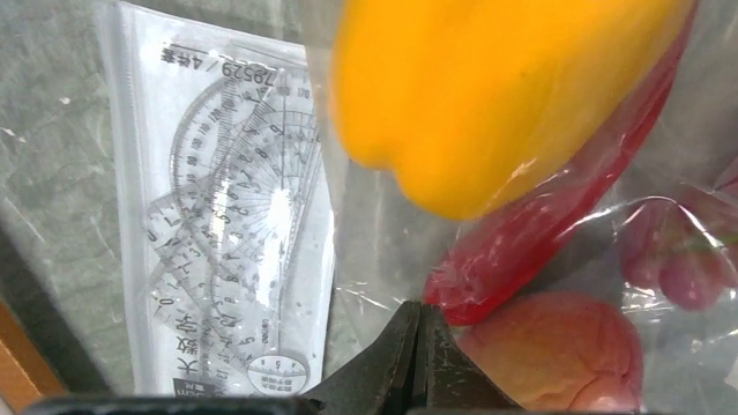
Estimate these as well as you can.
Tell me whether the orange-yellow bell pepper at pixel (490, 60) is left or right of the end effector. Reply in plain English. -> The side of the gripper that the orange-yellow bell pepper at pixel (490, 60) is on is the right.
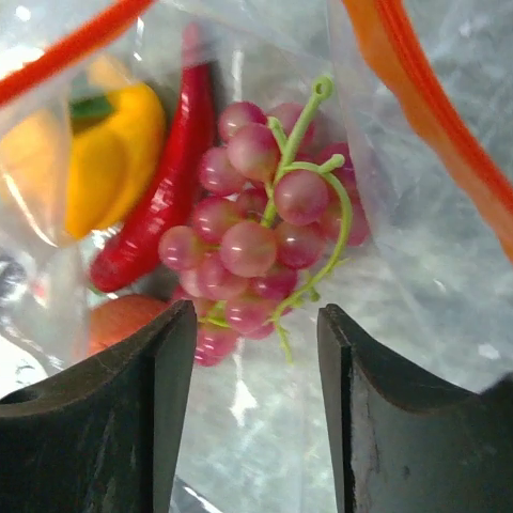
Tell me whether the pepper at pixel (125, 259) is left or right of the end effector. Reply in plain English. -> The side of the gripper that the pepper at pixel (125, 259) is on is the left.
